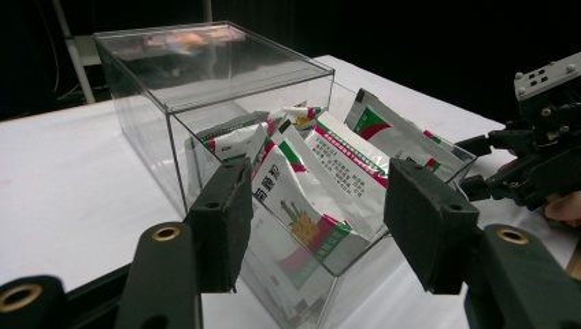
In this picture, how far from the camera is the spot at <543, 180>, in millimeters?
295 mm
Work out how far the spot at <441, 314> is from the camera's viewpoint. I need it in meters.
0.271 m
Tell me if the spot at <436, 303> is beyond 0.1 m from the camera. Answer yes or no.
yes
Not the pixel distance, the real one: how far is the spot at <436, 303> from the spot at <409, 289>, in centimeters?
2.6 cm
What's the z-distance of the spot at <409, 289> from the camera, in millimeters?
290 mm
